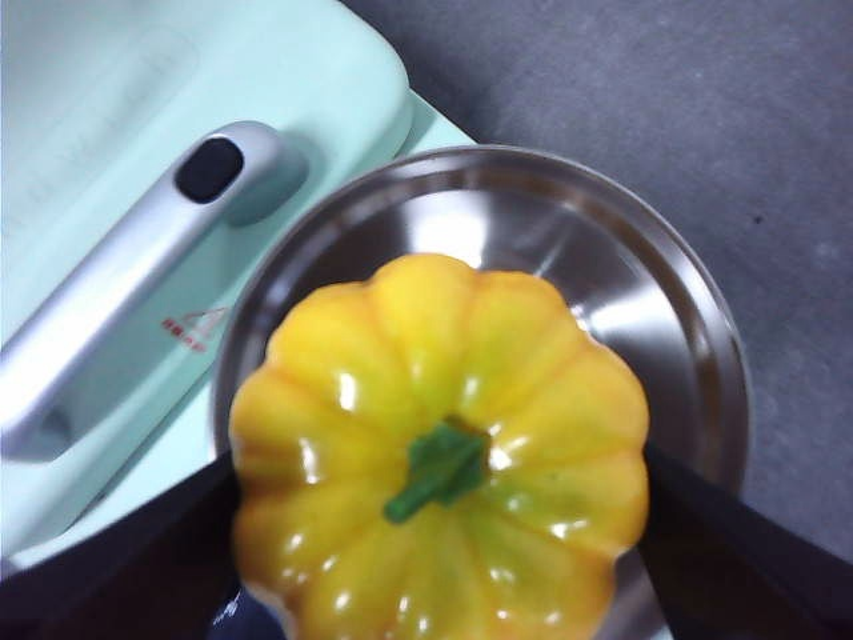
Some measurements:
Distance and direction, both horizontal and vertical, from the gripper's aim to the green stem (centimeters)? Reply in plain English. That's 0.1 centimetres right and 2.2 centimetres up.
